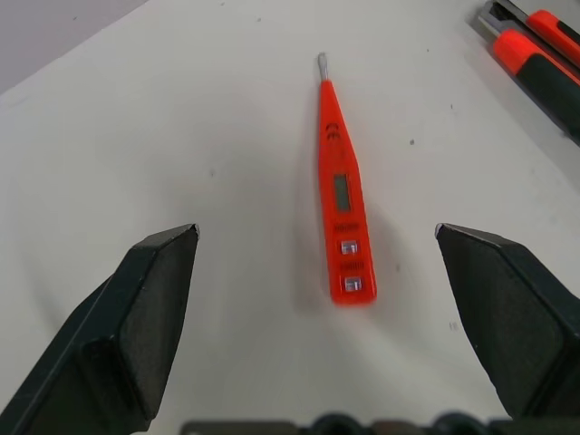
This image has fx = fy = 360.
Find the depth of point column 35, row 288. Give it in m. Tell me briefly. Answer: About 0.141 m.
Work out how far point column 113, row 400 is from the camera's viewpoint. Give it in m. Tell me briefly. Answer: Looks like 0.062 m.
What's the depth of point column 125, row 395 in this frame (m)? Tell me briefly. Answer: 0.064 m or so.
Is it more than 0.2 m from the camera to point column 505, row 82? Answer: No.
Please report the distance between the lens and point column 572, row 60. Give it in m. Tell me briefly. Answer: About 0.156 m from the camera.
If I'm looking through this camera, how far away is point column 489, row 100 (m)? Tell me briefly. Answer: About 0.159 m.
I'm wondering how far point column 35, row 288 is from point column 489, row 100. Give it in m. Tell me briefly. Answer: Somewhere around 0.209 m.
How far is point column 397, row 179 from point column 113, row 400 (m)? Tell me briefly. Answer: My estimate is 0.124 m.
